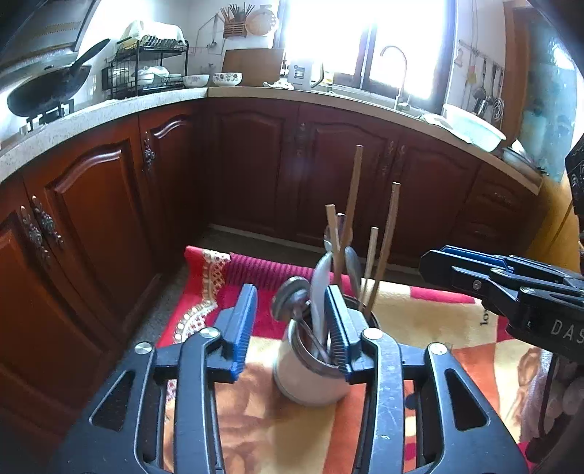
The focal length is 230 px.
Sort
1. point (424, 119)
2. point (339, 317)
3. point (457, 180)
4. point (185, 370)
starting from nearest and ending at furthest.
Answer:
point (185, 370) < point (339, 317) < point (424, 119) < point (457, 180)

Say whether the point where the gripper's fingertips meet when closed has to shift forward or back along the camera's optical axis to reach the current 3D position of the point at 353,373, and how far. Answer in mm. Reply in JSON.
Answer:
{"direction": "back", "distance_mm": 66}

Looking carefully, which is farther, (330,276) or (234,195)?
(234,195)

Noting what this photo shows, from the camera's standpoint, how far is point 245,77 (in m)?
1.119

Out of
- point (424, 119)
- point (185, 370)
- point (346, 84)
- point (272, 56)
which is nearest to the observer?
point (185, 370)

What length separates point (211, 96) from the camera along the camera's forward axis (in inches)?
30.51

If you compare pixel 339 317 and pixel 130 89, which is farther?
pixel 130 89

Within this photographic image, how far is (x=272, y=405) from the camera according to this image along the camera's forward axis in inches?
8.71

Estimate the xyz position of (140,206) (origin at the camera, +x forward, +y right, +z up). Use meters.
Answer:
(0.624, -0.490, 0.106)

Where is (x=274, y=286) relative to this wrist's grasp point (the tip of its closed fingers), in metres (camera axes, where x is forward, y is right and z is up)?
(0.196, -0.021, -0.035)

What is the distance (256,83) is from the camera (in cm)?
113.0

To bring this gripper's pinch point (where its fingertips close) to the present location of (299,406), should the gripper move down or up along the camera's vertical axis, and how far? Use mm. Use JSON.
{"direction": "down", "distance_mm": 174}

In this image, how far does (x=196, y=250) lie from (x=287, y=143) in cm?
67.4

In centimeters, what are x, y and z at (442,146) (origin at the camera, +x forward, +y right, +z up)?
(70.1, 62.1, 37.7)

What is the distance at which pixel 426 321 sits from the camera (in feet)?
0.999

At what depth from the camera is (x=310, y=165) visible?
905 millimetres

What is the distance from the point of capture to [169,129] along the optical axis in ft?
2.157

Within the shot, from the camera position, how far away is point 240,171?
97.7cm

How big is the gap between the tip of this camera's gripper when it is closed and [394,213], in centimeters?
12.1

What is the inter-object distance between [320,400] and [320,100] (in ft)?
2.853

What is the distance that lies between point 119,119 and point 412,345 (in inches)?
32.61

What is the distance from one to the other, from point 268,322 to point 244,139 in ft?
2.642

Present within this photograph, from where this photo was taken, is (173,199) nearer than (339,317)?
No

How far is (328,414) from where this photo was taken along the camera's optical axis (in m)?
0.216

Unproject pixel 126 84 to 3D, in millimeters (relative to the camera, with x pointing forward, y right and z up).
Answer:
(667, -778, 737)

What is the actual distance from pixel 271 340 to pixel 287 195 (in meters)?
0.797

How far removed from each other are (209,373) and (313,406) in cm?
22.9
